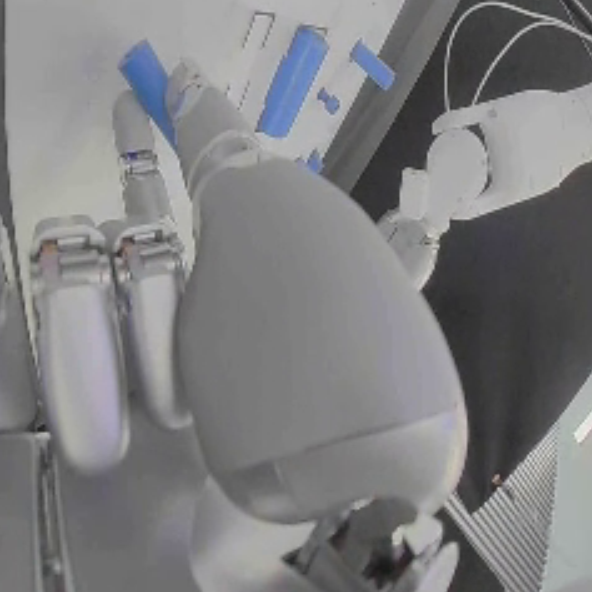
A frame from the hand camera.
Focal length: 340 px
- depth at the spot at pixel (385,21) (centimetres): 31.6
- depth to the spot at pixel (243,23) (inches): 6.2
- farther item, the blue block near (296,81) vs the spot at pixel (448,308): spot at pixel (448,308)
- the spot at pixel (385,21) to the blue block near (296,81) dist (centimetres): 20.8
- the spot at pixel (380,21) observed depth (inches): 11.9
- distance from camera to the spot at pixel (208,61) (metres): 0.155
